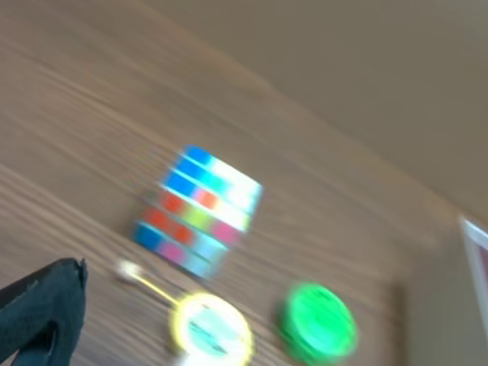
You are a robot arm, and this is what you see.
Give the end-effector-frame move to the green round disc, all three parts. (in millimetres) right 14, down 180, forward 136
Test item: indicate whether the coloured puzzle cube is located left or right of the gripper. left
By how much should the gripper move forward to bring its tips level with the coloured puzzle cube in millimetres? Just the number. 151
